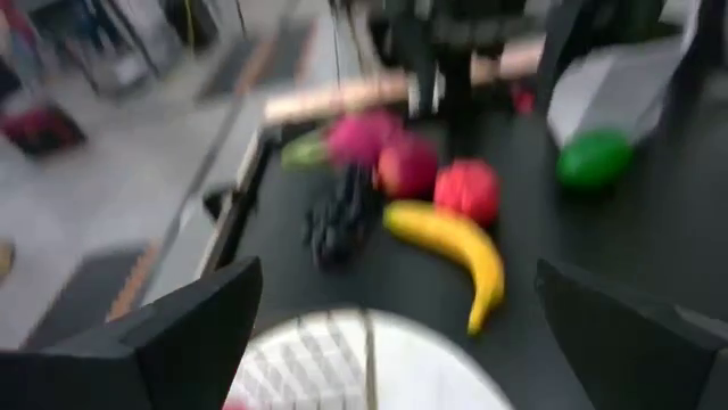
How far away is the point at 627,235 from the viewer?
1.288 feet

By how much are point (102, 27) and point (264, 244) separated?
4.140 m

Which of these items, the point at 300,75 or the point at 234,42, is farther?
the point at 234,42

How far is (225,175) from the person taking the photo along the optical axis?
84.63 inches

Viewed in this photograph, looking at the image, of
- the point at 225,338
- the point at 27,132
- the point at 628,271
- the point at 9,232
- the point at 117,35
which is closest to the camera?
the point at 225,338

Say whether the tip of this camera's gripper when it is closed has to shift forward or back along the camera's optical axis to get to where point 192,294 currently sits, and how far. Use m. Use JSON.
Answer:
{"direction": "back", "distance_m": 0.030}

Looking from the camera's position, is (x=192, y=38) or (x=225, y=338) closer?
(x=225, y=338)

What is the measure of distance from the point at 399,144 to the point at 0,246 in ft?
9.136

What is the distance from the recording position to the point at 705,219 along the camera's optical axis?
0.382 m

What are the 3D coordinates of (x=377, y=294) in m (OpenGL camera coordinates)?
(0.011, -0.098, -0.423)

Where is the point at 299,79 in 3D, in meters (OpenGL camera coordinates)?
(-0.511, 0.977, -2.784)

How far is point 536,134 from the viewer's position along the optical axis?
1.764 ft

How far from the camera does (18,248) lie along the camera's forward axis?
2.175m

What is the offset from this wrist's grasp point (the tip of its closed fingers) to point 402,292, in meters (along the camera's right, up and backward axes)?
(0.029, -0.075, -0.306)

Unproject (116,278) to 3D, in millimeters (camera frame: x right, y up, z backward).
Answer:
(-1221, -341, -1777)

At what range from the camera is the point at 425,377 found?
13.47 inches

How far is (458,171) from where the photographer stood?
0.447m

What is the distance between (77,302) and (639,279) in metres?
2.176

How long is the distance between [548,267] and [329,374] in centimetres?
31.9

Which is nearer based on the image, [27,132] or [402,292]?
[402,292]

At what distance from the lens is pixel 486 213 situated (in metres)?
0.433

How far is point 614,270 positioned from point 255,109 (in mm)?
2606

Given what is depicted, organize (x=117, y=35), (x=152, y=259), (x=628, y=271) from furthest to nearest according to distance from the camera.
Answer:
(x=117, y=35), (x=152, y=259), (x=628, y=271)

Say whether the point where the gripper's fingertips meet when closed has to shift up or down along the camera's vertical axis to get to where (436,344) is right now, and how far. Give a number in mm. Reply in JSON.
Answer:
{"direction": "down", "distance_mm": 115}

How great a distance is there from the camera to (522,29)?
27.7cm

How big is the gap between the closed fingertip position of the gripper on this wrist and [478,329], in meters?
0.291

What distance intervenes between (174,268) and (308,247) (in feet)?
4.917
